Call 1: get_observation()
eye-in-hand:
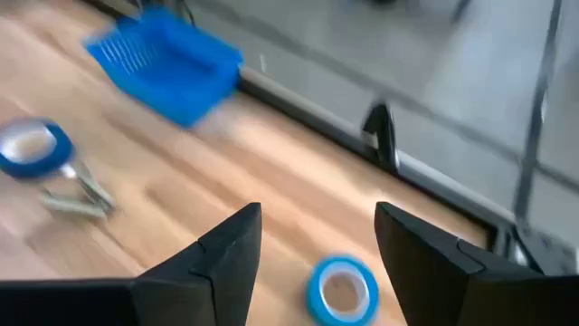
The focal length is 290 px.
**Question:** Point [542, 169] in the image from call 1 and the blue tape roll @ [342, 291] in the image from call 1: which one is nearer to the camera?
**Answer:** blue tape roll @ [342, 291] in the image from call 1

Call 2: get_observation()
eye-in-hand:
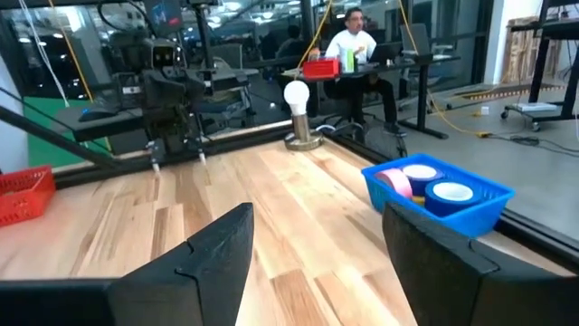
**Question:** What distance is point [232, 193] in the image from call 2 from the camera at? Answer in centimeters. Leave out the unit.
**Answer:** 53

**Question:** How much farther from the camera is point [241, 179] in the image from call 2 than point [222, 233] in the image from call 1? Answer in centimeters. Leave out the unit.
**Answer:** 50

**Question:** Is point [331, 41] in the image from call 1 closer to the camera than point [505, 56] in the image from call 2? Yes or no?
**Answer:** yes

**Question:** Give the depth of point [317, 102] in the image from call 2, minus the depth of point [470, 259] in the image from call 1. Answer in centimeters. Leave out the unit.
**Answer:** 360

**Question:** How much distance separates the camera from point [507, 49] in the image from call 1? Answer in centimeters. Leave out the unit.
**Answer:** 212

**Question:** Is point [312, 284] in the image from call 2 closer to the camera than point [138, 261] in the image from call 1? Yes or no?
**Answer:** no

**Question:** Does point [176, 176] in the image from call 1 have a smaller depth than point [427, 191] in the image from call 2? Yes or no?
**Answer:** yes

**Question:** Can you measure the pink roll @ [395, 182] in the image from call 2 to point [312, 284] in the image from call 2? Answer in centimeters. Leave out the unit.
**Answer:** 17

